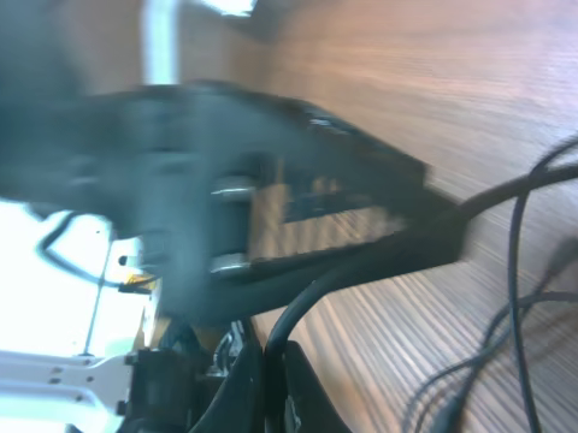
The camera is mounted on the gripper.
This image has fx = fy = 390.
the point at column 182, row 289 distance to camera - 0.105 m.
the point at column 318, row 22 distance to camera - 0.598 m.
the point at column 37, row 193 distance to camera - 0.154 m.
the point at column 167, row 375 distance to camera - 0.396 m.
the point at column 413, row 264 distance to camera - 0.106 m.
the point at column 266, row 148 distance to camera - 0.098 m.
